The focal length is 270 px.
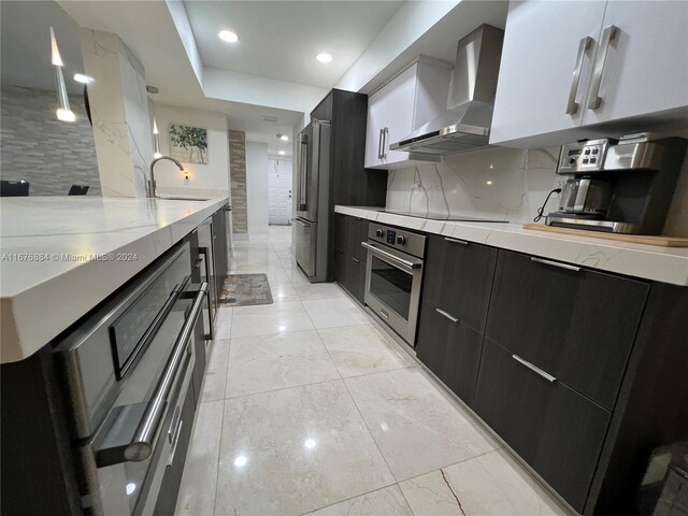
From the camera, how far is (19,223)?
0.64 metres

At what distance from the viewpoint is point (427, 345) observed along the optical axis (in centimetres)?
155

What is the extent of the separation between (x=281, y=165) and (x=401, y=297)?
25.3 feet

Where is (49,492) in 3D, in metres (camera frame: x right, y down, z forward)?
(-0.34, 0.27, 0.31)

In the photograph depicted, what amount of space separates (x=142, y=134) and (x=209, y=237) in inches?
68.4

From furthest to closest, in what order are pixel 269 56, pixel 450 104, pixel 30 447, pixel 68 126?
pixel 68 126, pixel 269 56, pixel 450 104, pixel 30 447

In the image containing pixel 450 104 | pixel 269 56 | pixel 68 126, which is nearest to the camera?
pixel 450 104

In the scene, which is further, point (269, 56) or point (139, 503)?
point (269, 56)

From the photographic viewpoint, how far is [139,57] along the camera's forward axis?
8.11ft

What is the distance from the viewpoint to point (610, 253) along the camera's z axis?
0.75 metres

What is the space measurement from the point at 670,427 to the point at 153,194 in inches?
146

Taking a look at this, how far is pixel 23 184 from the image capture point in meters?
3.19

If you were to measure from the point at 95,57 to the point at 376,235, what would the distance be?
102 inches

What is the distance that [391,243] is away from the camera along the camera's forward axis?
1.89m

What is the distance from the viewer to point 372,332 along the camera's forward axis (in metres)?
2.07

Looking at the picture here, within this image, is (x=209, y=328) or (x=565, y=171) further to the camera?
(x=209, y=328)

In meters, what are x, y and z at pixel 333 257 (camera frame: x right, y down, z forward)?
(-0.12, -0.01, 3.15)

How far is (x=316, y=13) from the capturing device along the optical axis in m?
2.26

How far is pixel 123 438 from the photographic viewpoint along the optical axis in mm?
384

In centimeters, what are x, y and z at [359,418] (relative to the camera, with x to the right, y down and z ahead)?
(7, 74, 125)

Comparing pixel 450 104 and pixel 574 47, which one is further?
pixel 450 104

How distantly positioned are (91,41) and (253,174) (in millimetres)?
4249

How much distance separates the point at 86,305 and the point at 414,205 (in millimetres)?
2577
